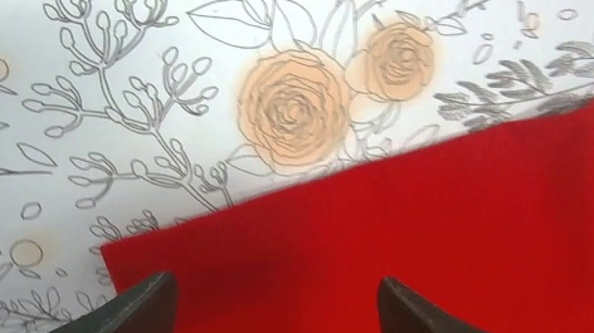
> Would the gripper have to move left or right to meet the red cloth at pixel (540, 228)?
The red cloth at pixel (540, 228)? right.
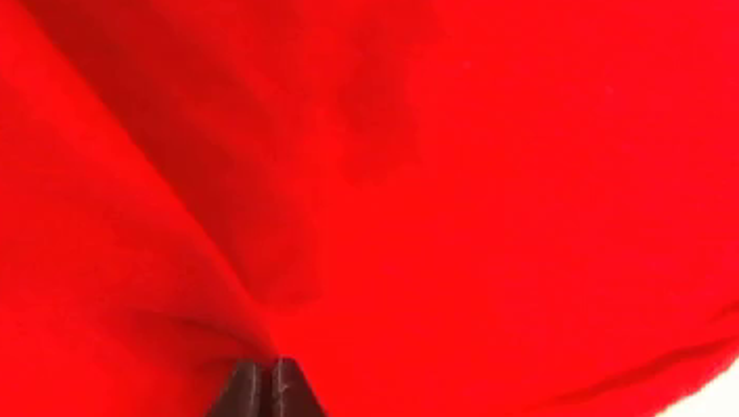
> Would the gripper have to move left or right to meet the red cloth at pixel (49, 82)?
The red cloth at pixel (49, 82)? left.
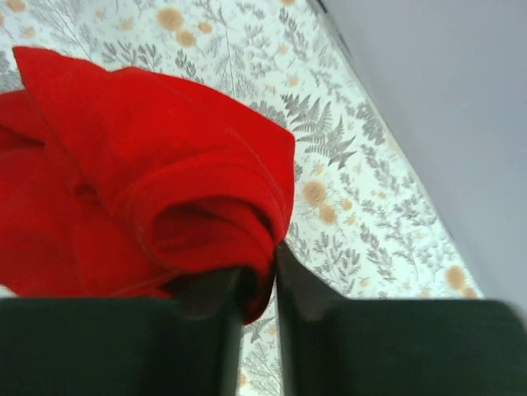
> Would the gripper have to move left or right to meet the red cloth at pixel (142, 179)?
The red cloth at pixel (142, 179)? left.
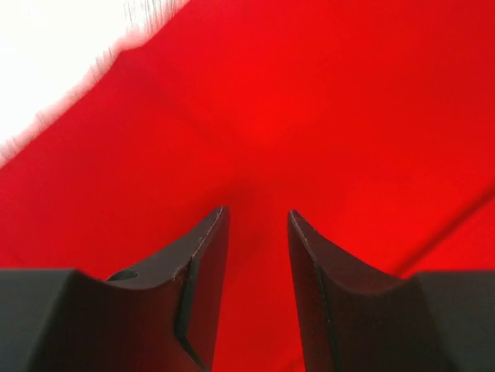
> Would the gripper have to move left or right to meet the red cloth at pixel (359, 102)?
The red cloth at pixel (359, 102)? right.
